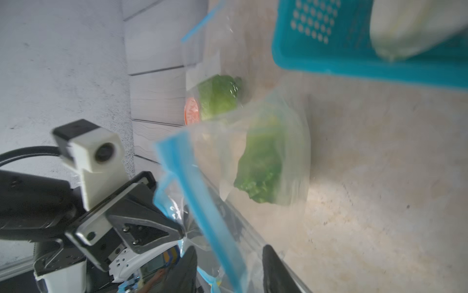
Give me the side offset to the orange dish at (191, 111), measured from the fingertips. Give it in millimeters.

My estimate is 122 mm left.

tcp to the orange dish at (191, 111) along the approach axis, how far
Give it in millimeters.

The orange dish at (191, 111) is 423 mm ahead.

